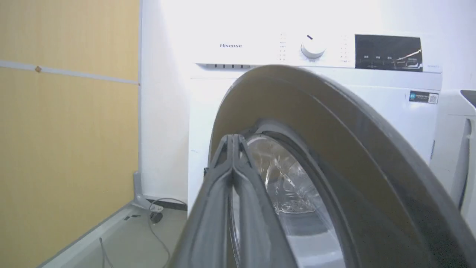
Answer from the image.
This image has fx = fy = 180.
In real life, the control panel is about 155 millimeters long.
Measured from the camera, the control panel is 404 millimeters away.
